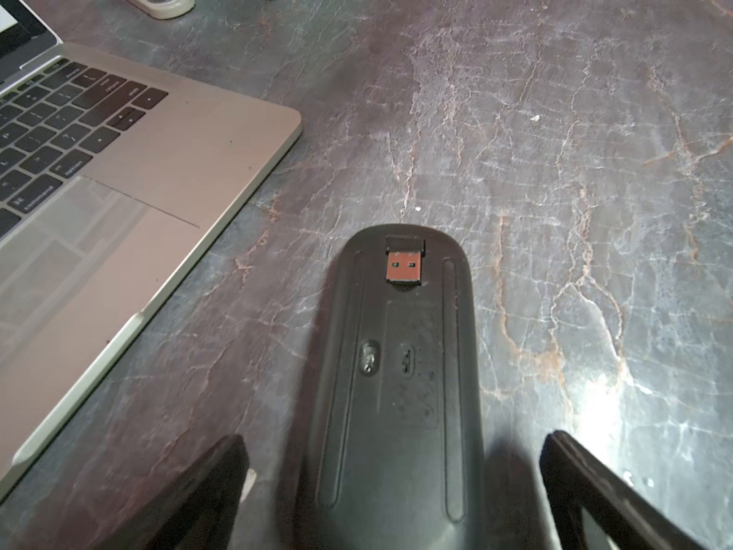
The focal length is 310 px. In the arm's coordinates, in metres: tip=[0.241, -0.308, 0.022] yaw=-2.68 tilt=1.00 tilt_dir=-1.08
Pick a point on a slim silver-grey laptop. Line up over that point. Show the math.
Slim silver-grey laptop: pixel (100, 228)
Spot straight below the gripper: (394, 447)
Gap right in the picture ≈ -0.141 m
Gap up in the picture ≈ 0.087 m
Picture right, in the arm's axes = (cos(yaw), sin(yaw)) = (cos(-2.68), sin(-2.68)) = (-0.895, -0.445)
Picture up, in the arm's axes = (-sin(yaw), cos(yaw)) = (0.445, -0.895)
Move = gap right * picture right + gap up * picture up = -0.141 * (-0.895, -0.445) + 0.087 * (0.445, -0.895) = (0.165, -0.015) m
New position = tip + move = (0.241, -0.308) + (0.165, -0.015) = (0.406, -0.323) m
Length of the move = sqrt(0.165^2 + (-0.015)^2) = 0.166 m
Lined up to begin with (within 0.02 m)? 0.166 >= 0.02, so no
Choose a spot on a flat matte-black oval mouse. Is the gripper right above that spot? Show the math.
Flat matte-black oval mouse: pixel (395, 381)
Spot straight below the gripper: (394, 447)
Gap right in the picture ≈ 0.001 m
Gap up in the picture ≈ 0.016 m
Picture right, in the arm's axes = (cos(yaw), sin(yaw)) = (cos(-2.68), sin(-2.68)) = (-0.895, -0.445)
Picture up, in the arm's axes = (-sin(yaw), cos(yaw)) = (0.445, -0.895)
Move = gap right * picture right + gap up * picture up = 0.001 * (-0.895, -0.445) + 0.016 * (0.445, -0.895) = (0.006, -0.015) m
New position = tip + move = (0.241, -0.308) + (0.006, -0.015) = (0.247, -0.323) m
Length of the move = sqrt(0.006^2 + (-0.015)^2) = 0.016 m
Lined up (within 0.02 m)? 0.016 < 0.02, so yes
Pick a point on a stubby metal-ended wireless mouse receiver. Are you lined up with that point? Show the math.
Stubby metal-ended wireless mouse receiver: pixel (404, 266)
Spot straight below the gripper: (394, 447)
Gap right in the picture ≈ 0.004 m
Gap up in the picture ≈ 0.054 m
Picture right, in the arm's axes = (cos(yaw), sin(yaw)) = (cos(-2.68), sin(-2.68)) = (-0.895, -0.445)
Picture up, in the arm's axes = (-sin(yaw), cos(yaw)) = (0.445, -0.895)
Move = gap right * picture right + gap up * picture up = 0.004 * (-0.895, -0.445) + 0.054 * (0.445, -0.895) = (0.020, -0.050) m
New position = tip + move = (0.241, -0.308) + (0.020, -0.050) = (0.261, -0.358) m
Length of the move = sqrt(0.020^2 + (-0.050)^2) = 0.054 m
Lined up (within 0.02 m)? 0.054 >= 0.02, so no
